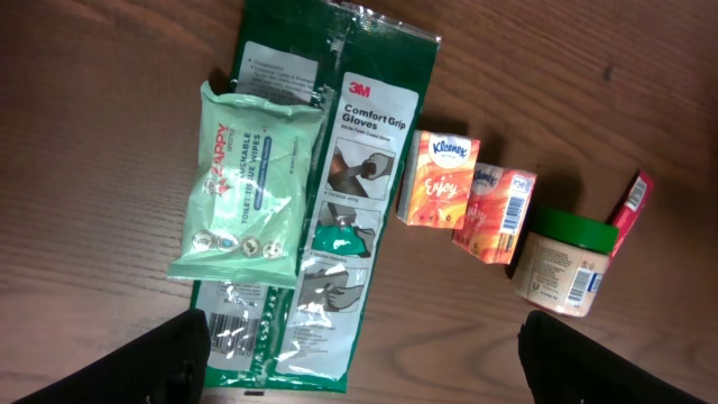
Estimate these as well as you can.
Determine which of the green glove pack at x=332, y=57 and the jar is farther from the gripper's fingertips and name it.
jar

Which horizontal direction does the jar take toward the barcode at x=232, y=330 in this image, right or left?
left

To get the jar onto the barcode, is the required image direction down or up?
down

